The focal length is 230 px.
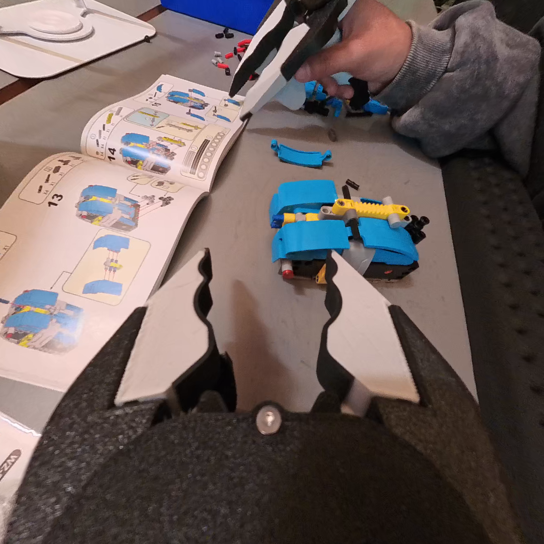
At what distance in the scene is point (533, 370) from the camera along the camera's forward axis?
0.17m

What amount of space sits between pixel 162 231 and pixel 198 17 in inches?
19.07

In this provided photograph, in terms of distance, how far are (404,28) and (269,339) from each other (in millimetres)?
337

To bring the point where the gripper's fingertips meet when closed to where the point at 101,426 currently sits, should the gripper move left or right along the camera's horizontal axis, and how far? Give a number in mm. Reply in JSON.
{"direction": "left", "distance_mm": 40}

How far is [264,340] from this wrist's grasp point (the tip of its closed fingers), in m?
0.07

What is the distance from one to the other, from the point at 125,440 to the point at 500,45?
424 millimetres

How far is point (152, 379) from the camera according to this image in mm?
64

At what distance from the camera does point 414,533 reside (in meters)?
0.04

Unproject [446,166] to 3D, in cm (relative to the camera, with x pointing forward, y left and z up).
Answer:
(30.5, -23.3, 14.1)

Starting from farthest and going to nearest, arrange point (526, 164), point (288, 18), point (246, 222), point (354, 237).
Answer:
point (526, 164), point (288, 18), point (246, 222), point (354, 237)

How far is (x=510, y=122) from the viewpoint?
27.1 centimetres

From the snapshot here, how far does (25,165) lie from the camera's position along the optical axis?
0.21 metres

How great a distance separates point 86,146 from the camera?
21.7 centimetres

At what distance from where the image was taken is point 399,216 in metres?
0.16

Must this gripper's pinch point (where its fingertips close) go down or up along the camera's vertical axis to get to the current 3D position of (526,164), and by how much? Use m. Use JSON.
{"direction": "up", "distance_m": 0.121}

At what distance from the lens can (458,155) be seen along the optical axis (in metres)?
0.30

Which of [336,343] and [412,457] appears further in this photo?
[336,343]

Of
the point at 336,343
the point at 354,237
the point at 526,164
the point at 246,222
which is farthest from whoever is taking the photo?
the point at 526,164

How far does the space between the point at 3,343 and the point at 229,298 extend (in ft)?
0.46

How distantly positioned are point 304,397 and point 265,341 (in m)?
0.05

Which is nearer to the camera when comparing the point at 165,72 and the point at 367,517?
the point at 367,517

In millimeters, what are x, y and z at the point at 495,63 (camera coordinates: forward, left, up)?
(237, -232, 217)

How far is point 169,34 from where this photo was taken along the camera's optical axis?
368mm

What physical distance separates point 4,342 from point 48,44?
0.39 metres

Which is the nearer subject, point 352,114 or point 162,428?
point 162,428

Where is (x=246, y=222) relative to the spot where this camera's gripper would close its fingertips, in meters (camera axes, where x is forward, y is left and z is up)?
(0.065, 0.024, 0.032)

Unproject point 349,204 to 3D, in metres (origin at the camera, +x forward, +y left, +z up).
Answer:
(0.159, -0.054, 0.047)
